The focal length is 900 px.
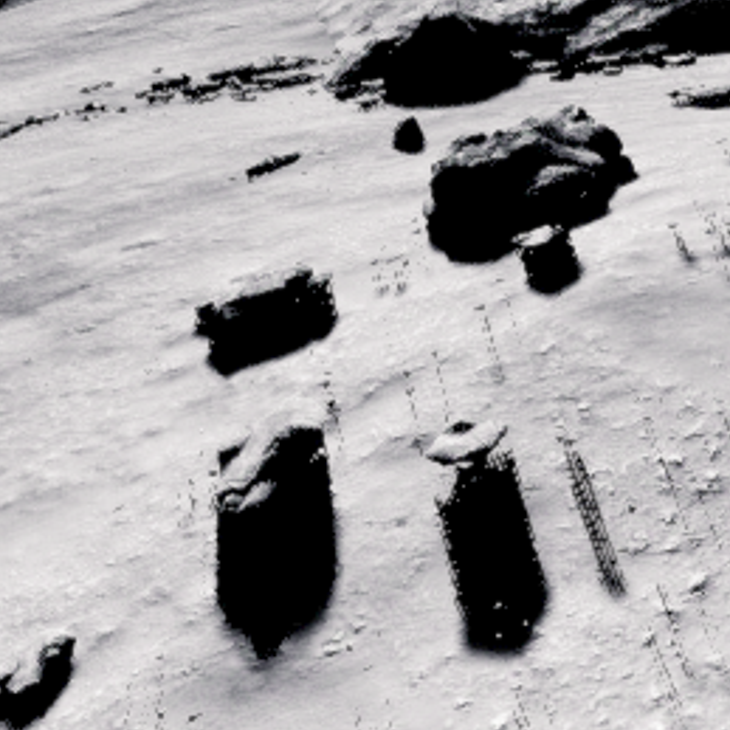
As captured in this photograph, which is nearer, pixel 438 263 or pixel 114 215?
pixel 438 263

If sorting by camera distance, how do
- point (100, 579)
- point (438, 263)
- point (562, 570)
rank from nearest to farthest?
point (562, 570), point (100, 579), point (438, 263)

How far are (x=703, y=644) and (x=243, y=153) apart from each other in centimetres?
1674

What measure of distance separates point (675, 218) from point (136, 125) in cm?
2137

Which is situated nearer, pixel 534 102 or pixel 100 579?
pixel 100 579

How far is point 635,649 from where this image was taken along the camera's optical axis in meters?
4.71

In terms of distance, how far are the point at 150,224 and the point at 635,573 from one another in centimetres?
1287

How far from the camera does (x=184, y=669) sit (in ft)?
19.5

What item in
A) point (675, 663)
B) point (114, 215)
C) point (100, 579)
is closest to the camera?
point (675, 663)

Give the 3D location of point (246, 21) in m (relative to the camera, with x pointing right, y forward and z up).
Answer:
(-5.04, 40.70, 15.48)

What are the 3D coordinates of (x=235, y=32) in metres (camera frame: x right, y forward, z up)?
(-5.30, 39.13, 14.35)

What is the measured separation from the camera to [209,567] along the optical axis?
673 centimetres

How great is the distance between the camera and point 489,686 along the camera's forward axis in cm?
492

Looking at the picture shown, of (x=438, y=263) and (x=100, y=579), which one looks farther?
(x=438, y=263)

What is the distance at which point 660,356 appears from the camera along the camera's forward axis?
6.70m

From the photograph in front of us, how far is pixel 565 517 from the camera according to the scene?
5.79 meters

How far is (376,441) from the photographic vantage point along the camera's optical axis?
716 centimetres

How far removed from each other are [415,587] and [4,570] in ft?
13.1

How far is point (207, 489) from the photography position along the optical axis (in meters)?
7.77

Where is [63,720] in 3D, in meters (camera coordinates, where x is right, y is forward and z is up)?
(-1.72, 6.05, -2.08)

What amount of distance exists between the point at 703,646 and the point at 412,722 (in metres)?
1.56

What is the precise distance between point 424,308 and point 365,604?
3776 millimetres

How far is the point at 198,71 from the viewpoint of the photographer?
111 ft
